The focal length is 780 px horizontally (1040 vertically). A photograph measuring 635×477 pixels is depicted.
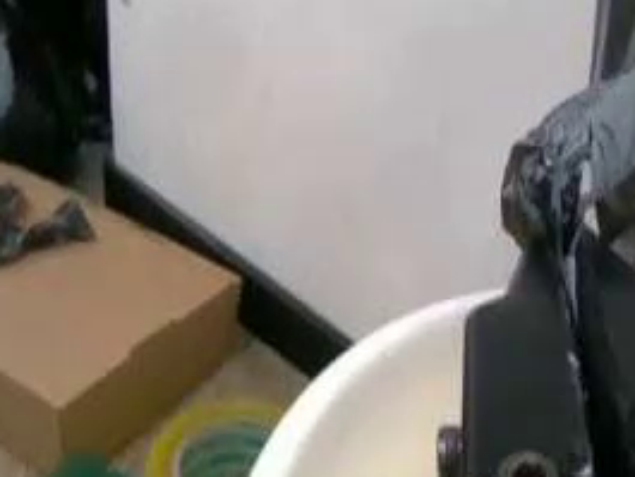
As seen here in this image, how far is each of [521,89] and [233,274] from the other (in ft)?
1.165

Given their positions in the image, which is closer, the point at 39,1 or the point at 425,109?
the point at 425,109

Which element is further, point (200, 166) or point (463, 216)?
point (200, 166)

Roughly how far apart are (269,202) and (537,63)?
0.303 meters

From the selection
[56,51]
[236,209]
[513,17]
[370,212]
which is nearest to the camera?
[513,17]

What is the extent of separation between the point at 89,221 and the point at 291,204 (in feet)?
0.681

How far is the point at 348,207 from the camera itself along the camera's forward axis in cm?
64.5

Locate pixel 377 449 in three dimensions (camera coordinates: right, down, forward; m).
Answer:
(0.020, 0.052, 0.258)

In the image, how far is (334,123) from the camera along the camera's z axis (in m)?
0.638

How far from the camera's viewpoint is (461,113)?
1.770 feet

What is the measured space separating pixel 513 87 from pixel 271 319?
12.69 inches

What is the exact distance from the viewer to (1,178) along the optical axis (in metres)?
0.837

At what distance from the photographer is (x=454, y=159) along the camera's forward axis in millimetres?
553

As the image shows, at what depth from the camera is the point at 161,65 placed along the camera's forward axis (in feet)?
2.647

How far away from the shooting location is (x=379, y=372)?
256mm

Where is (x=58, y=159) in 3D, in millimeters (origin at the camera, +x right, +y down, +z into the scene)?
(-272, -63, 918)

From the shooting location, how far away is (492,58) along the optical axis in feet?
1.675

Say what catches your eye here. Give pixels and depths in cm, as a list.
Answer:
- cardboard box [22,315]: 67.1 cm
